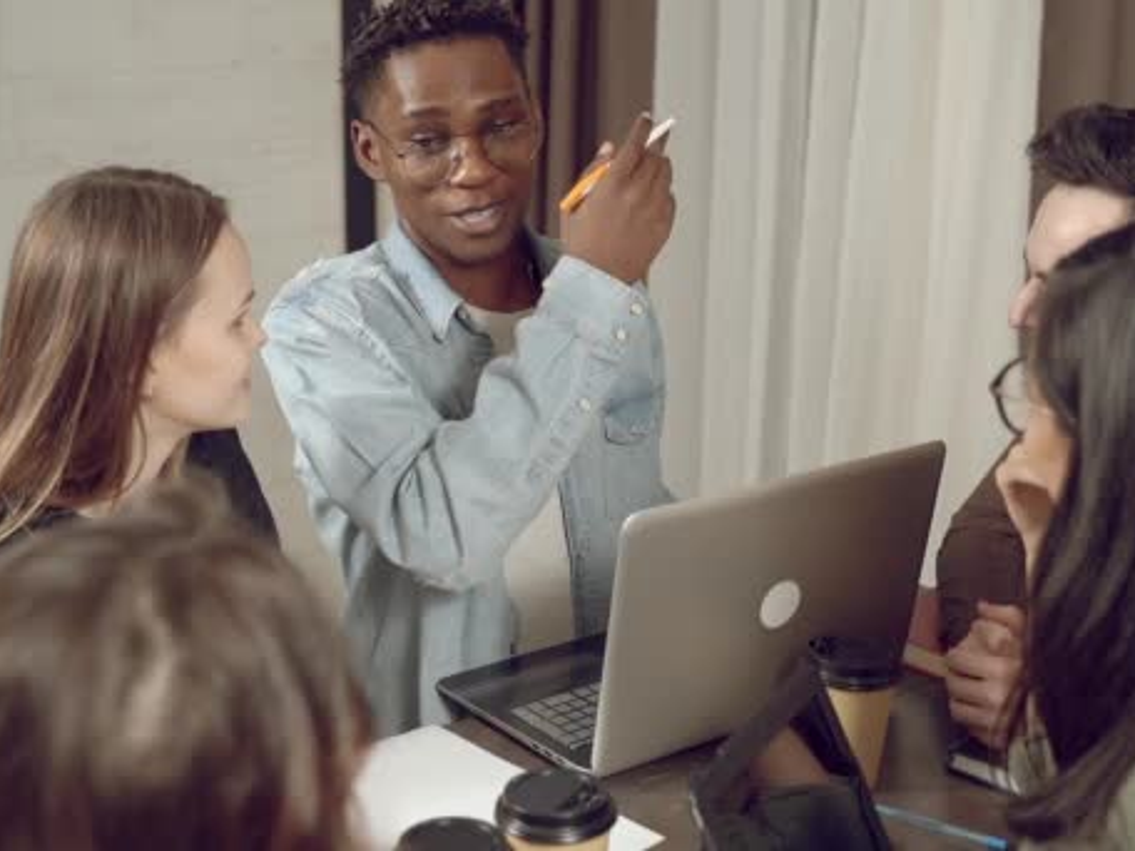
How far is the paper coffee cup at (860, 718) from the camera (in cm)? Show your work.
Opposite edges: (816, 638), (874, 789)
Real size ≈ 13.5 cm
Size in pixels = √((874 - 816)² + (789 - 638)²) = 162 px
Focal length ≈ 1680 px
Distance from the camera = focal length × real size / size in pixels = 1680 × 13.5 / 162 = 140.0 cm
